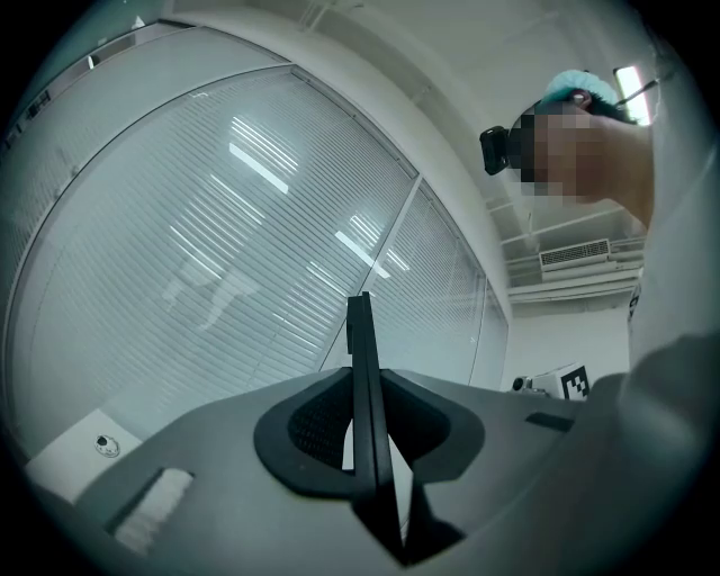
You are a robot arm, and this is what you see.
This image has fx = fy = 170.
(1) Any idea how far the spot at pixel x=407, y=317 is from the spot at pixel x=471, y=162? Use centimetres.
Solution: 223.5 cm
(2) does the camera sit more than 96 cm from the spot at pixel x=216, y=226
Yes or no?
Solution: No
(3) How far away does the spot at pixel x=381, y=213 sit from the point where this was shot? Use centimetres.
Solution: 75.1 cm
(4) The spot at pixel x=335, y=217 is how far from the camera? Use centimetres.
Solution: 61.4 cm
